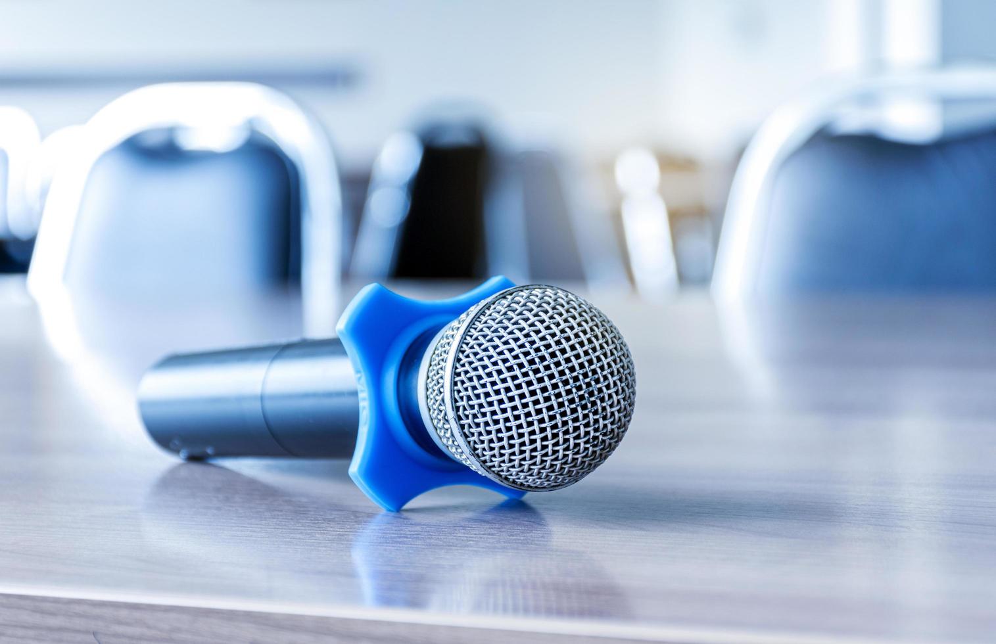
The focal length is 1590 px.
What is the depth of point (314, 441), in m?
0.454
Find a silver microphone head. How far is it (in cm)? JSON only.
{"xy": [528, 388], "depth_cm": 39.5}
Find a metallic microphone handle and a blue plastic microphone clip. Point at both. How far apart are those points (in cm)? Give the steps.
Metallic microphone handle: pixel (254, 401), depth ≈ 46.8 cm
Blue plastic microphone clip: pixel (382, 394), depth ≈ 42.4 cm
Gap across the image ≈ 4.1 cm
Depth gap = 46.8 - 42.4 = 4.4 cm
Straight-line distance = √(gap across the image² + depth gap²) = √(4.1² + 4.4²) = 6.0 cm
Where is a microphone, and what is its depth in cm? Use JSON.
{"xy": [417, 393], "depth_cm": 41.4}
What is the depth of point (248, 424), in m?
0.471
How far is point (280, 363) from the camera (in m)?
0.464
